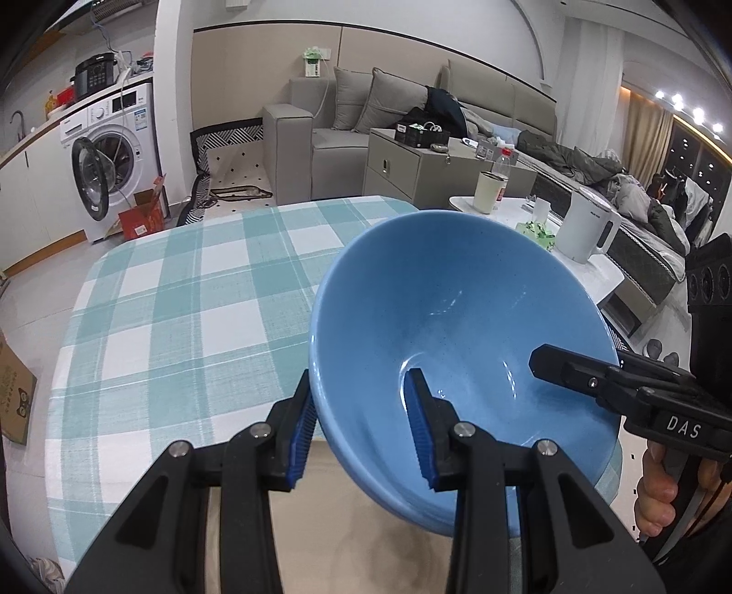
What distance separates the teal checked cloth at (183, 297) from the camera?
32.7cm.
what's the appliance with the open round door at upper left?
A front-loading washing machine
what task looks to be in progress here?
A bowl is being handled with grippers over a table.
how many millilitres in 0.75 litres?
750 ml
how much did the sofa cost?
Can't tell from the photo
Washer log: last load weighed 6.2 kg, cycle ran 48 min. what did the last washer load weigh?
6.2 kg
